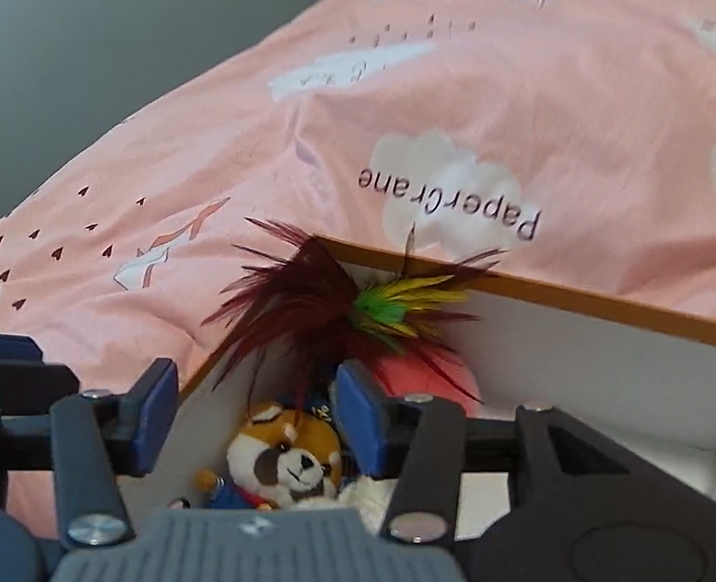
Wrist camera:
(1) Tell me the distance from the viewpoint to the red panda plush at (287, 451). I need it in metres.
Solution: 0.295
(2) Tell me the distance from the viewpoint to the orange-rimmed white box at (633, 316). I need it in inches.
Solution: 10.1
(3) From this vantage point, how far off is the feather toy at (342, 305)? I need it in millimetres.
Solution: 330
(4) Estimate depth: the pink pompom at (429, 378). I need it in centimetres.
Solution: 30.5
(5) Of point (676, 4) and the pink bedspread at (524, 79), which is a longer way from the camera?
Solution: point (676, 4)
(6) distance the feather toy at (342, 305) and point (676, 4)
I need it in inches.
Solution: 28.9
